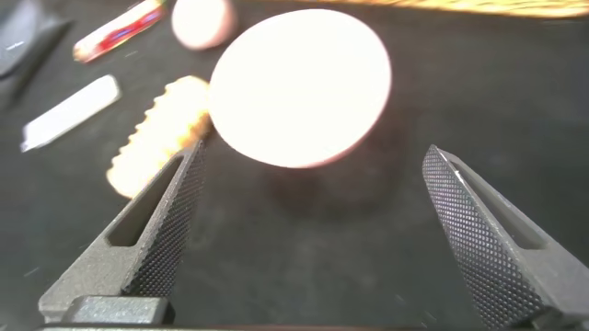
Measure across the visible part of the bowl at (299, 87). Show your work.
Physical size ≈ 15.8 cm
Edge pixels: (210, 88), (390, 88)
Apparent size = 390 - 210 = 180 px
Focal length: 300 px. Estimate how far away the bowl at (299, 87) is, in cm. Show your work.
Distance = focal length × physical size / apparent size = 300 × 15.8 / 180 = 26.3 cm
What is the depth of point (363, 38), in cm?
25.2
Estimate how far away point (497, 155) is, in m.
0.260
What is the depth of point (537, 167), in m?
0.248
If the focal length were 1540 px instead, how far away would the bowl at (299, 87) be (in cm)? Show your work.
Distance = focal length × physical size / apparent size = 1540 × 15.8 / 180 = 135.2 cm
